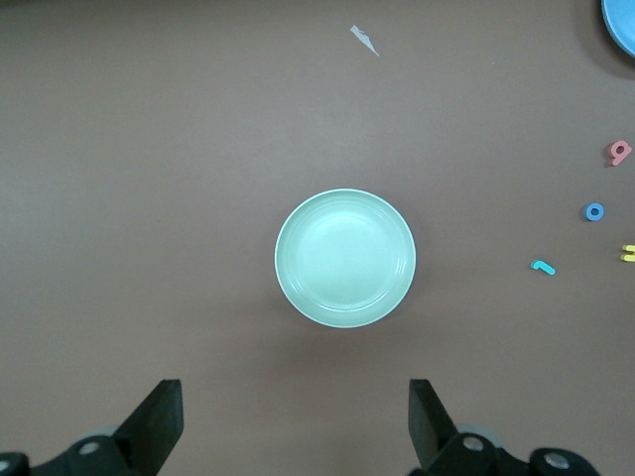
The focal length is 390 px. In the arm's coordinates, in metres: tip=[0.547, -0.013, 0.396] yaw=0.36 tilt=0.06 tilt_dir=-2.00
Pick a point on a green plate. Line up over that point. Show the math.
Green plate: pixel (346, 258)
Going straight down, the gripper lands at: (325, 249)
Gap right in the image: about 0.031 m
Gap up in the image: about -0.013 m
Image right, in the arm's axes = (cos(yaw), sin(yaw)) = (cos(0.36), sin(0.36)) = (0.936, 0.352)
Image up, in the arm's axes = (-sin(yaw), cos(yaw)) = (-0.352, 0.936)
Move = gap right * image right + gap up * image up = 0.031 * (0.936, 0.352) + (-0.013) * (-0.352, 0.936) = (0.034, -0.001) m
Goal = tip + move = (0.547, -0.013) + (0.034, -0.001) = (0.581, -0.014) m
Length of the move = sqrt(0.034^2 + (-0.001)^2) = 0.034 m
Already lined up (within 0.02 m)? 0.034 >= 0.02, so no
